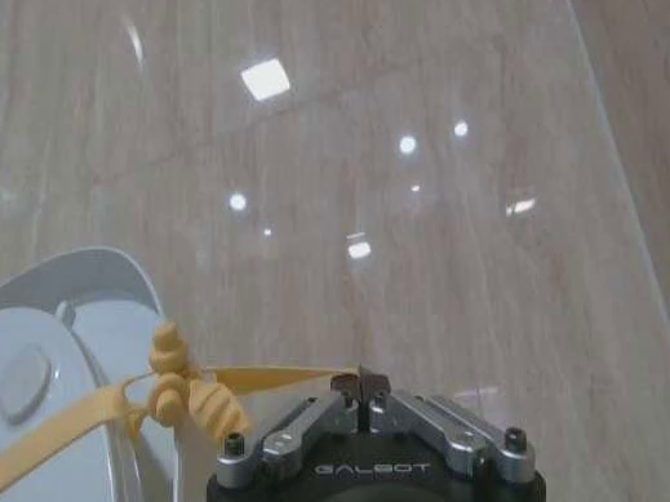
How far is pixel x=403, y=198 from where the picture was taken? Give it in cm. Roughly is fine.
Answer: Around 44 cm.
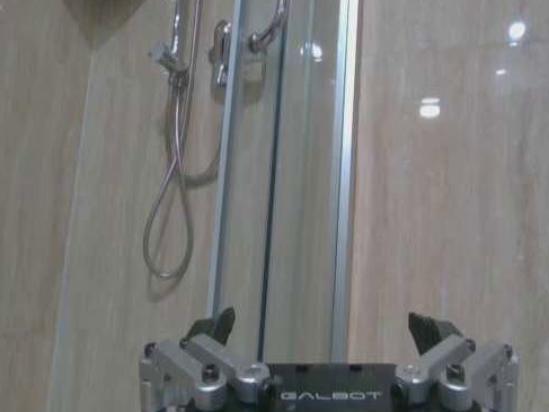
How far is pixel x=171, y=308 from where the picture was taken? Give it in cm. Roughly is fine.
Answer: Around 90 cm.
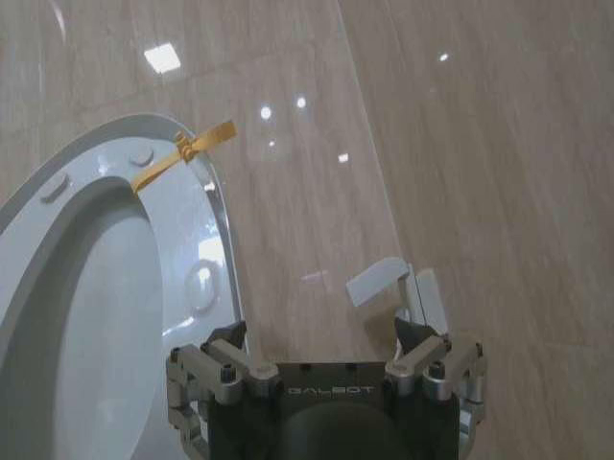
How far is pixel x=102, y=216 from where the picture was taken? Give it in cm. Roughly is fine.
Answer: Around 40 cm.
